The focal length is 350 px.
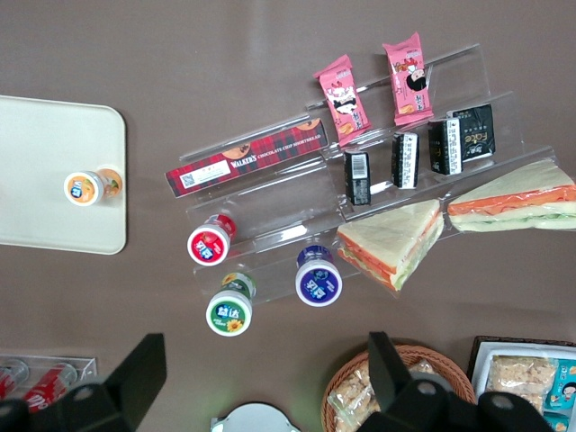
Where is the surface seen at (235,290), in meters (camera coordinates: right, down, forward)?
(-0.072, 0.093, 0.439)

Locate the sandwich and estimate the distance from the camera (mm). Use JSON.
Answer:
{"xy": [515, 202], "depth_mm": 402}

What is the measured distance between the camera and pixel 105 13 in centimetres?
55.8

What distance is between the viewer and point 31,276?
0.66 meters

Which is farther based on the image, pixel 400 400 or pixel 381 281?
pixel 381 281

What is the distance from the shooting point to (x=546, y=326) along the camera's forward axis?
66.8 centimetres

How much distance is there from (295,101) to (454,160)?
27.2 centimetres

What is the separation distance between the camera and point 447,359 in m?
0.63

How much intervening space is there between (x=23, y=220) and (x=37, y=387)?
12.10 inches

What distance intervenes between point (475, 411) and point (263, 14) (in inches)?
23.83

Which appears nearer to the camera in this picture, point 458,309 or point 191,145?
point 191,145

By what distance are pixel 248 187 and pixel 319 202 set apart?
0.414ft

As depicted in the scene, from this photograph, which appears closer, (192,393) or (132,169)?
(132,169)

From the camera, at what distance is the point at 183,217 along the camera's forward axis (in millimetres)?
632

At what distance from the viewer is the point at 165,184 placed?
619 mm

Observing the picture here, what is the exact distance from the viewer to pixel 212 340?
2.257 ft

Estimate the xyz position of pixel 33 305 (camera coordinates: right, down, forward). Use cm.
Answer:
(-50.9, 17.6, 67.7)

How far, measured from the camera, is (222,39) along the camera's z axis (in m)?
0.56
